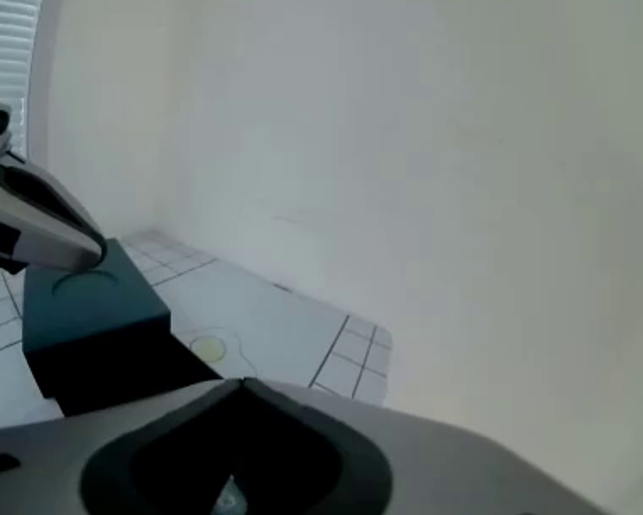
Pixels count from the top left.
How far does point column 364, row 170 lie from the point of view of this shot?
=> Roughly 396 millimeters.
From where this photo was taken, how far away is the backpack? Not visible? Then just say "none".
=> none
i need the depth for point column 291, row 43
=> Roughly 364 millimeters.
